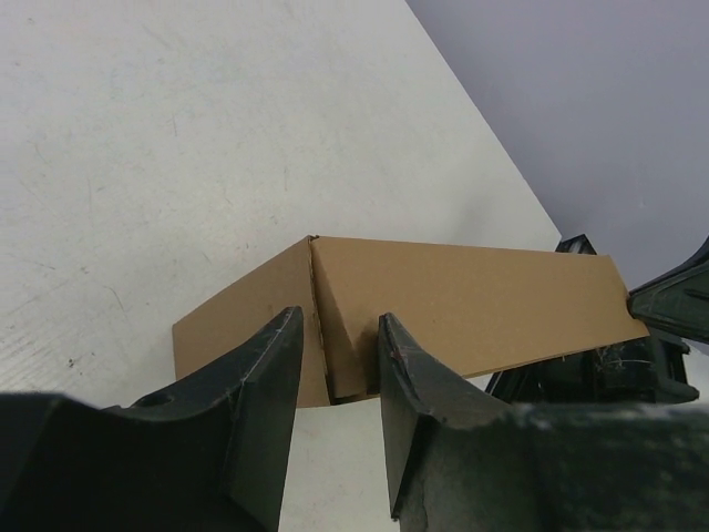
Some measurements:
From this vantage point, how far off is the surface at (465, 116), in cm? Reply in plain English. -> The estimated depth of the surface at (465, 116) from the camera is 61.4cm.
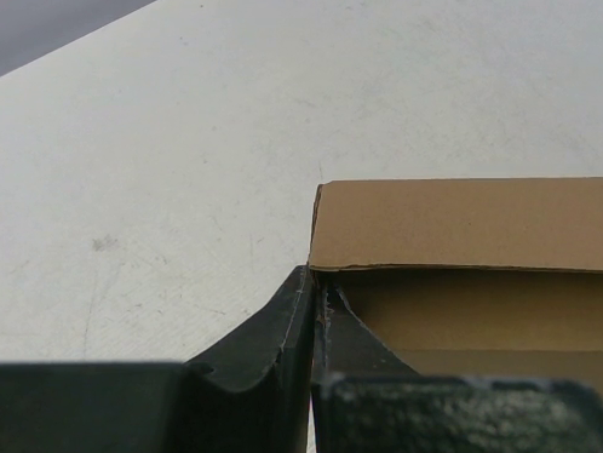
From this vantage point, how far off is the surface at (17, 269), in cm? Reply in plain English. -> The estimated depth of the surface at (17, 269) from the camera is 38.3cm.
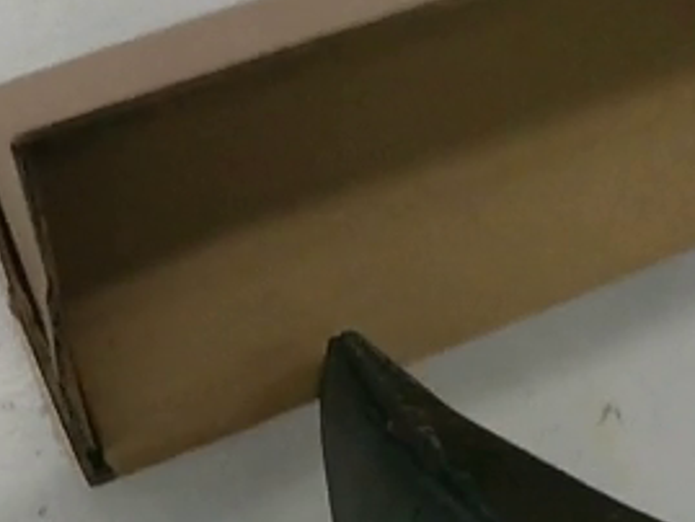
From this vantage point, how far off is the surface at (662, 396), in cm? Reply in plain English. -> The estimated depth of the surface at (662, 396) from the camera is 36.9cm.
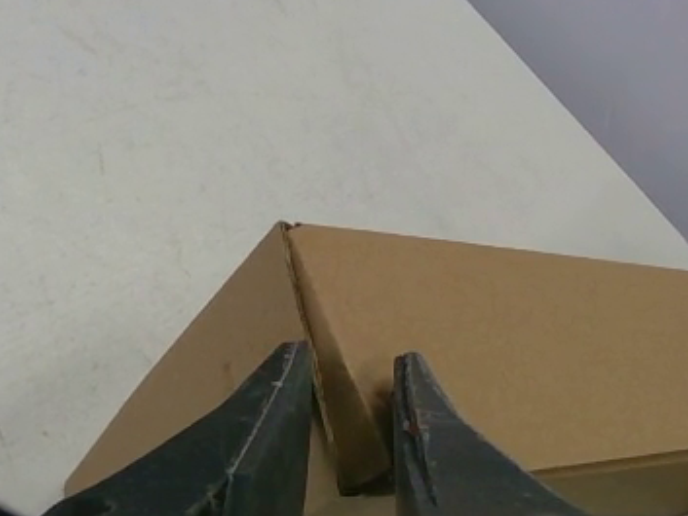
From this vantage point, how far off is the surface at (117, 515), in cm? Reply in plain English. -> The estimated depth of the surface at (117, 515) from the camera is 7.0cm.
